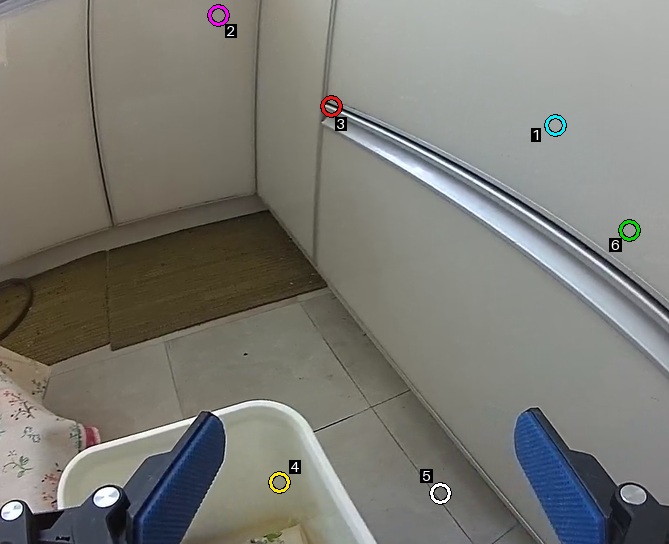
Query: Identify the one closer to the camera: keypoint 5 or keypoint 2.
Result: keypoint 5
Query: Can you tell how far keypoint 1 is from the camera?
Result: approximately 24.9 centimetres
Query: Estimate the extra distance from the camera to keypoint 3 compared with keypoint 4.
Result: approximately 22.0 centimetres
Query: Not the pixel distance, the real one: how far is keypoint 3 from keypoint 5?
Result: approximately 60.0 centimetres
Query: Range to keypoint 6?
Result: approximately 21.2 centimetres
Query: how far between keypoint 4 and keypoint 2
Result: approximately 90.7 centimetres
